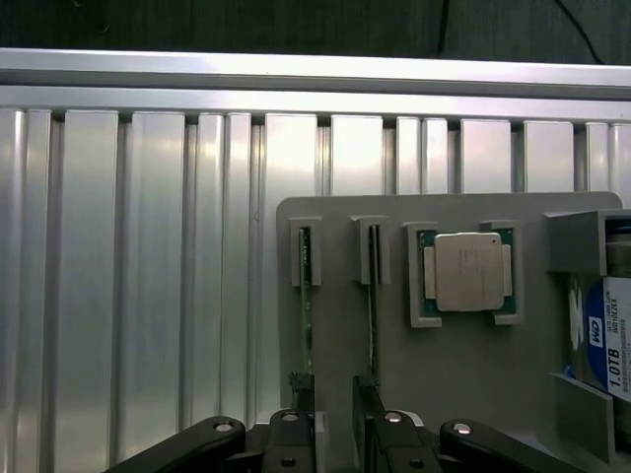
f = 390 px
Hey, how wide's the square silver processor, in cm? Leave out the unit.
4.8
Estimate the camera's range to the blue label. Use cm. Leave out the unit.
20.1
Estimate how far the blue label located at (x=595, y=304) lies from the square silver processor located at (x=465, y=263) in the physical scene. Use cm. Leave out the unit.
6.8
